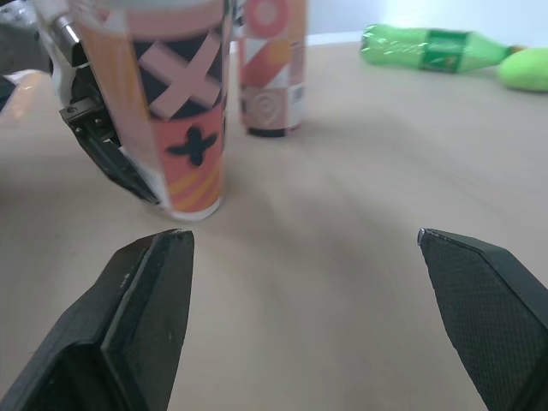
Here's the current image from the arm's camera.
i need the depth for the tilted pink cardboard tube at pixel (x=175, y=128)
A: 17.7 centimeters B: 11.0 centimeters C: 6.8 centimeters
A
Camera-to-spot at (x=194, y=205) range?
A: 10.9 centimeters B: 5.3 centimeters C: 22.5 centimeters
C
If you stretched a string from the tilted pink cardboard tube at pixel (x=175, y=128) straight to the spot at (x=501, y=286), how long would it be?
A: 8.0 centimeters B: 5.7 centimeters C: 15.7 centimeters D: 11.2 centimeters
C
